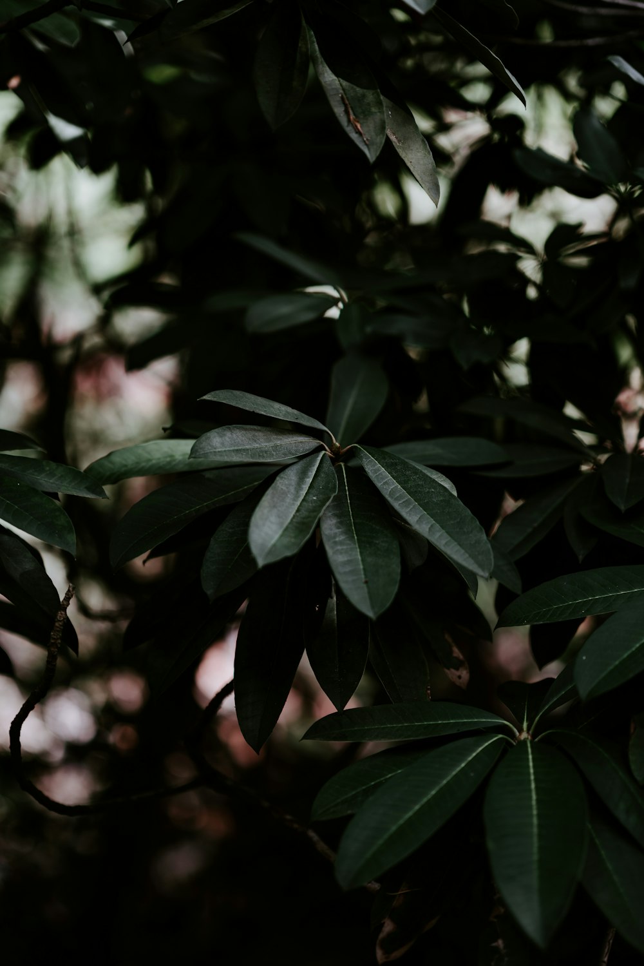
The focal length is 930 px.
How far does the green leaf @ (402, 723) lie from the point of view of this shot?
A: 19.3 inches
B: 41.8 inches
A: 19.3 inches
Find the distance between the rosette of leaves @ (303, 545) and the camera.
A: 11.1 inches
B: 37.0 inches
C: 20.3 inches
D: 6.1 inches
C: 20.3 inches
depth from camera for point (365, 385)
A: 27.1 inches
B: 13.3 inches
A: 27.1 inches
